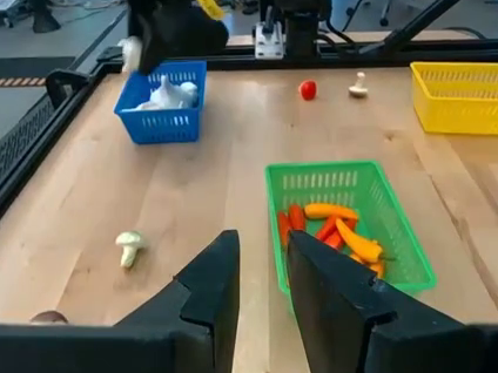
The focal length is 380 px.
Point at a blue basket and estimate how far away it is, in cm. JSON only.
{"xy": [163, 126], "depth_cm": 50.0}
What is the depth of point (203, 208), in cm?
42.3
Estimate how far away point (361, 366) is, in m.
0.06
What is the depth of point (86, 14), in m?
3.86
